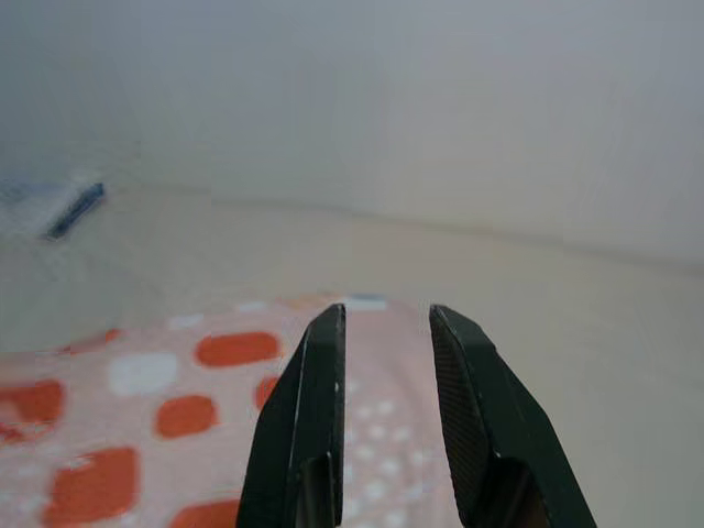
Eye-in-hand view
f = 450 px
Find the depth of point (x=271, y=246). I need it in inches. 31.4
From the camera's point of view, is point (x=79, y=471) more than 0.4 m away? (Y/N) N
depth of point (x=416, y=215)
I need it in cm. 89.5
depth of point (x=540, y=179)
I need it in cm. 82.9
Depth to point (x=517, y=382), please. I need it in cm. 7.7
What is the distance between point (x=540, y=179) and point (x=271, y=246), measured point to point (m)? 0.513
